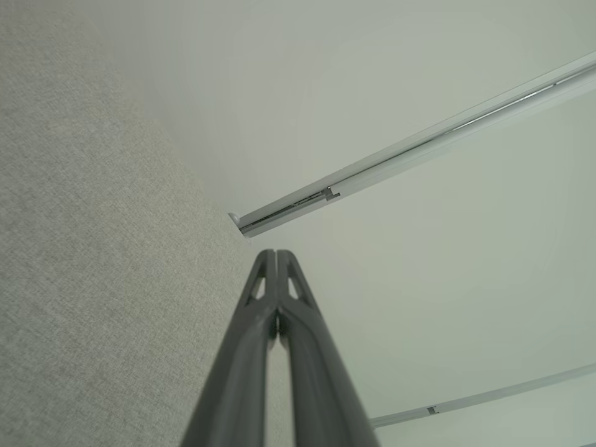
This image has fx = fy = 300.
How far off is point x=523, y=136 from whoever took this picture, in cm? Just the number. 69.8
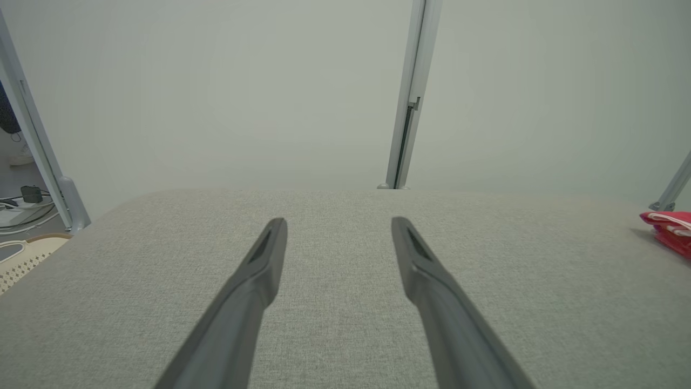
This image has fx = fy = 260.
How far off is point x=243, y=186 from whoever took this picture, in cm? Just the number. 81.4
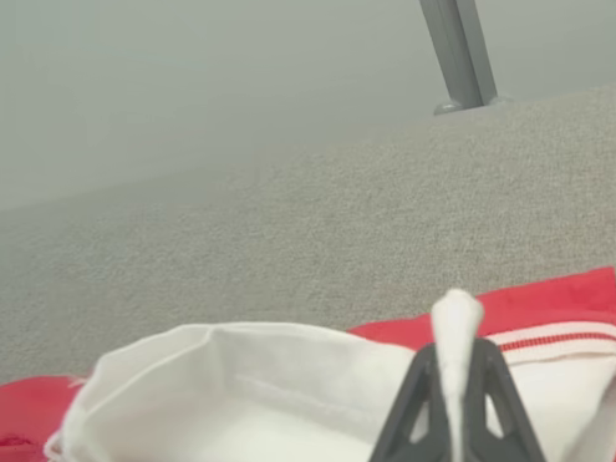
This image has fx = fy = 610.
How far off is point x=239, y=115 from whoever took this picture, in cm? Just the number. 82.9
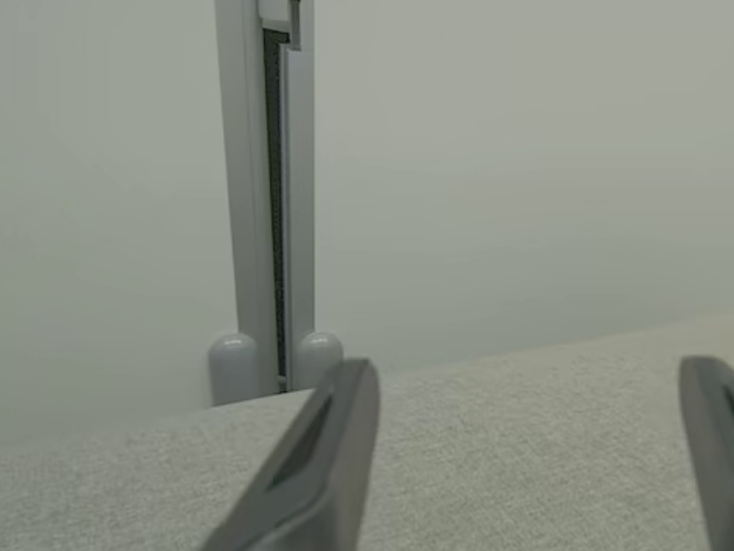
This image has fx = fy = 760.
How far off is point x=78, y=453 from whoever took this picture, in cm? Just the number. 32.2
